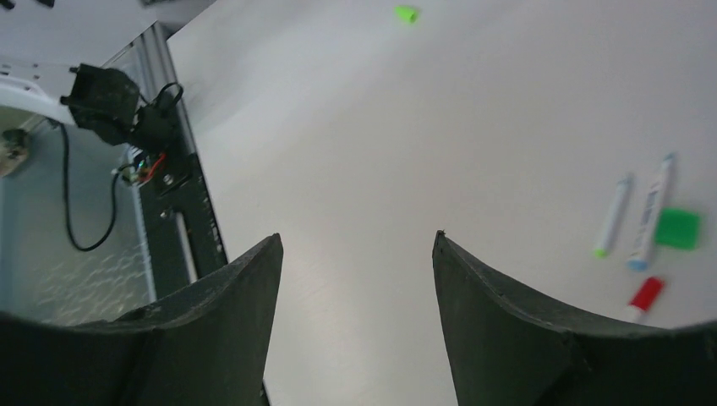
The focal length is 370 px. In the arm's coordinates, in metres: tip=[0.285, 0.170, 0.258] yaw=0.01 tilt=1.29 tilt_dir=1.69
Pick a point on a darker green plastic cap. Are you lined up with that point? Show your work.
Darker green plastic cap: pixel (677, 229)
Where the gripper would land if it went straight down: (446, 303)
Offset right in the image: about 0.200 m
Offset up in the image: about 0.050 m
Image right, in the arm's axes = (cos(yaw), sin(yaw)) = (cos(0.01), sin(0.01)) = (1.000, 0.010)
Image up, in the arm's axes = (-sin(yaw), cos(yaw)) = (-0.010, 1.000)
Move = offset right * image right + offset up * image up = 0.200 * (1.000, 0.010) + 0.050 * (-0.010, 1.000) = (0.200, 0.052) m
Target = tip + move = (0.285, 0.170) + (0.200, 0.052) = (0.485, 0.222) m
Distance to move = sqrt(0.200^2 + 0.052^2) = 0.207 m
Lined up (within 0.02 m)? 0.207 >= 0.02, so no
